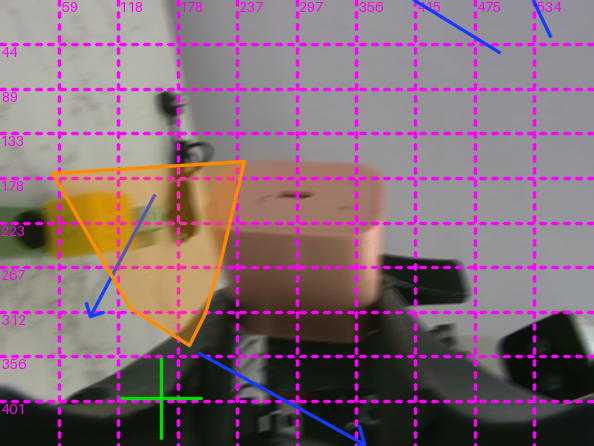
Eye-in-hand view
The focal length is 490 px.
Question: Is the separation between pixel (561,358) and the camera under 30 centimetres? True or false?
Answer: true

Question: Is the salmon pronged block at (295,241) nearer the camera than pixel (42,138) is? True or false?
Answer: true

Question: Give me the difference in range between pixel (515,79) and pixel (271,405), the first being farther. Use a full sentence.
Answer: Relative to the camera, pixel (515,79) is deeper than pixel (271,405) by 55.2 centimetres.

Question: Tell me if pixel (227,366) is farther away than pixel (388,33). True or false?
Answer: false

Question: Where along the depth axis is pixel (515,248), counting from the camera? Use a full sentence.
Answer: The camera depth at pixel (515,248) is 79.8 centimetres.

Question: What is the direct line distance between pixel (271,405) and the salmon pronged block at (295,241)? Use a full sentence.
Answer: In the real scene, pixel (271,405) and the salmon pronged block at (295,241) are separated by 13.3 centimetres, point to point.

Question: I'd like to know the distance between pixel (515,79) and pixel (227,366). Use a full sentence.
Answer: The real-world distance between pixel (515,79) and pixel (227,366) is approximately 80.2 centimetres.

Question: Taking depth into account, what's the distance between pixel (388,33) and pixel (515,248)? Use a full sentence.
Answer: Pixel (515,248) lies at a distance from pixel (388,33) of about 41.4 centimetres.

